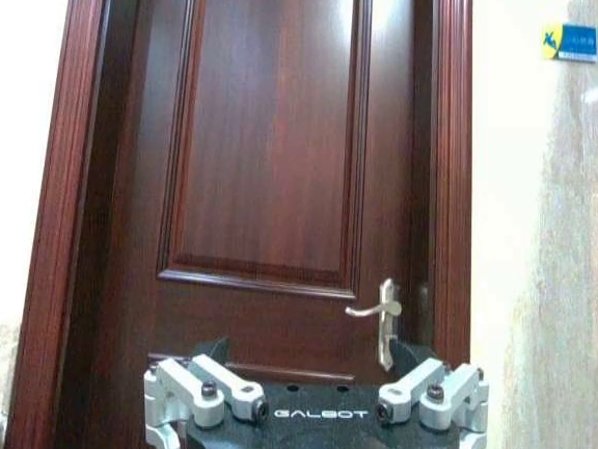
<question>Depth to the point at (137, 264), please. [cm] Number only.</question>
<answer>73.1</answer>
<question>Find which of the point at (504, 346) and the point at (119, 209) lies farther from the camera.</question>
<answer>point at (119, 209)</answer>
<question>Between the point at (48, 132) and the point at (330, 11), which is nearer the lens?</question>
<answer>point at (48, 132)</answer>
